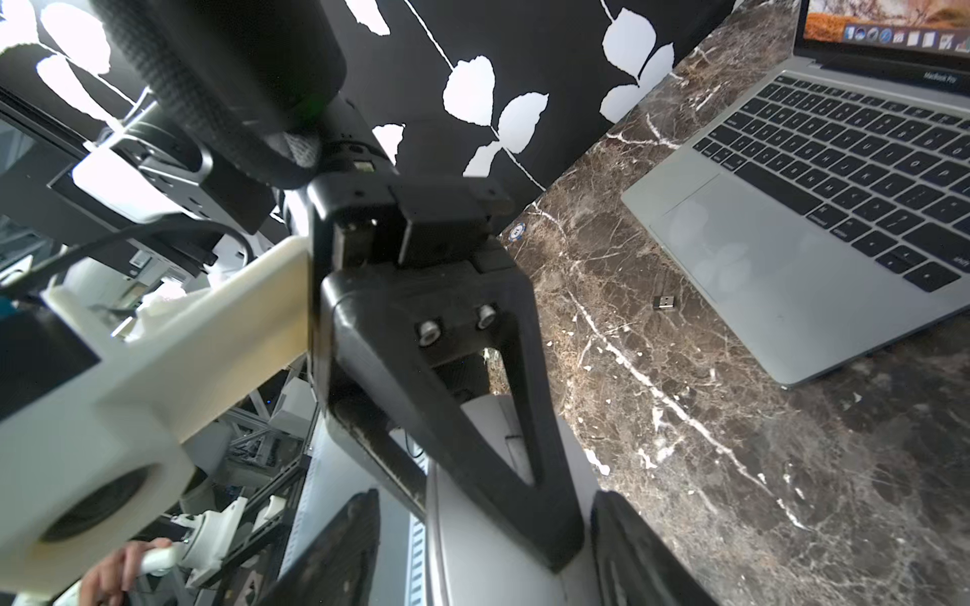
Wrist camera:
1. In the direction the gripper is pointing, how far off is the receiver at pixel x=664, y=302? Report lengths in metres. Answer in JSON.
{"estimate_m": 0.247}
2. Can you tell how far the wireless mouse at pixel x=487, y=550 is from the camera? Report lengths in metres. Answer in JSON.
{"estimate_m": 0.082}
3. left or right of the jaws: the receiver at pixel x=664, y=302
Answer in JSON.
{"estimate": "right"}
